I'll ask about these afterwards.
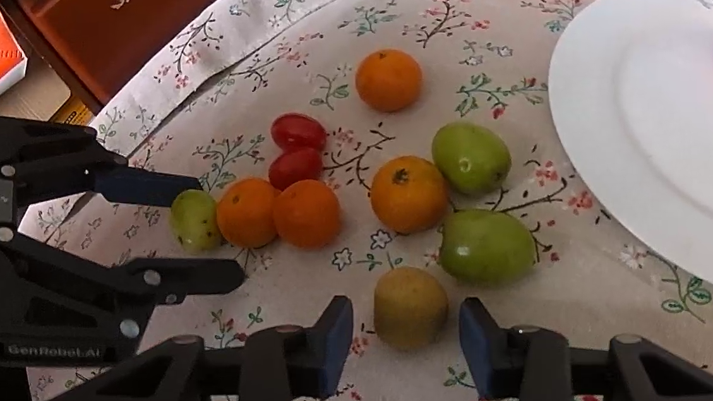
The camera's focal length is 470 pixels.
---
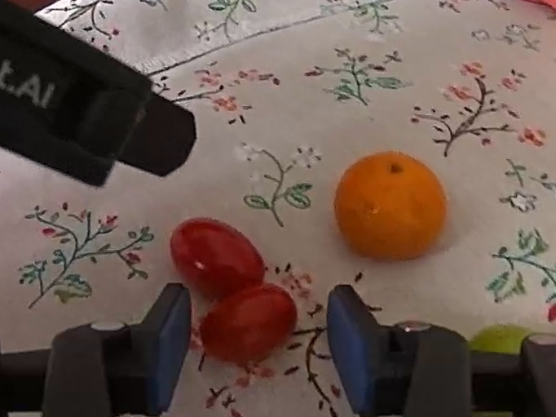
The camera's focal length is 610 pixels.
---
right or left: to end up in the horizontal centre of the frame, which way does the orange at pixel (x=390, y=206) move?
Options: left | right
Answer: left
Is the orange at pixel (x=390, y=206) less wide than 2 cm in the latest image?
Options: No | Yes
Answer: No
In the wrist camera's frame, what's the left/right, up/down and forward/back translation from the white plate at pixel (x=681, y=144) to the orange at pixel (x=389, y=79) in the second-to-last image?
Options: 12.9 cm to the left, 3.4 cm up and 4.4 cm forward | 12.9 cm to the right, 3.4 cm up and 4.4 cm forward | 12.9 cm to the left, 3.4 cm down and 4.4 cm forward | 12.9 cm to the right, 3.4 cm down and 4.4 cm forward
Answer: 12.9 cm to the left, 3.4 cm up and 4.4 cm forward
